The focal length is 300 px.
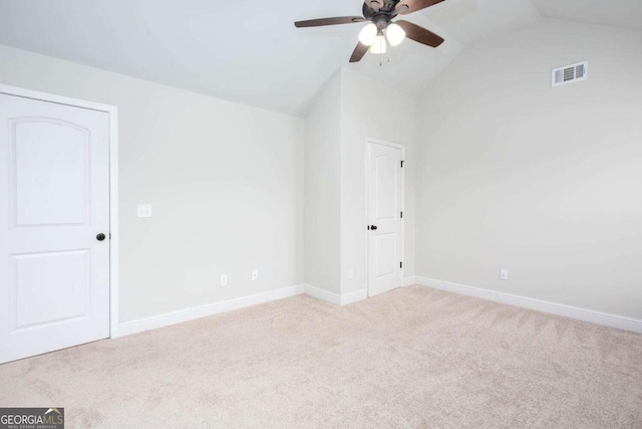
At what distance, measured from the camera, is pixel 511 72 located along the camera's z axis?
12.2 ft

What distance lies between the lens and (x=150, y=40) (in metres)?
2.65

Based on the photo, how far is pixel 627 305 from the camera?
118 inches

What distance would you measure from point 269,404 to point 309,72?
3.28 metres

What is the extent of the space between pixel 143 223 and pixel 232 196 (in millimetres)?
954

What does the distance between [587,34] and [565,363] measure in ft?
10.6

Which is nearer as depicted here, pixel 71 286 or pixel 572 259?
pixel 71 286

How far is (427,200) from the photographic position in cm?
462

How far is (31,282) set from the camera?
8.14ft

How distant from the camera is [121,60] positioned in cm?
271

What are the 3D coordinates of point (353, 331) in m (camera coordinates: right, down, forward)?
(0.32, 1.14, 2.98)

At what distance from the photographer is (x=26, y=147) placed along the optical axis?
7.97 ft

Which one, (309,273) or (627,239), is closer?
(627,239)

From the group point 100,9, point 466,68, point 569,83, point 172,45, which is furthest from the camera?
point 466,68

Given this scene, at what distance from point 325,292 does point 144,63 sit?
10.2 ft

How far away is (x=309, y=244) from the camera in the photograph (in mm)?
4145

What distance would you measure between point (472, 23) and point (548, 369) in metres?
3.66

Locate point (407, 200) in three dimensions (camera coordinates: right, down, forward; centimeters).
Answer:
(133, -22, 466)

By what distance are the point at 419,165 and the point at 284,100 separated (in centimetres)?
228

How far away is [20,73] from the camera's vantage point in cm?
240

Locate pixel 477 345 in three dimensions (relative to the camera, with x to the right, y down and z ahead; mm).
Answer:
(1385, 1150, 2682)

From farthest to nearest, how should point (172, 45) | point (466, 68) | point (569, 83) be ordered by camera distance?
point (466, 68), point (569, 83), point (172, 45)

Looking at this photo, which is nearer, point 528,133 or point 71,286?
point 71,286
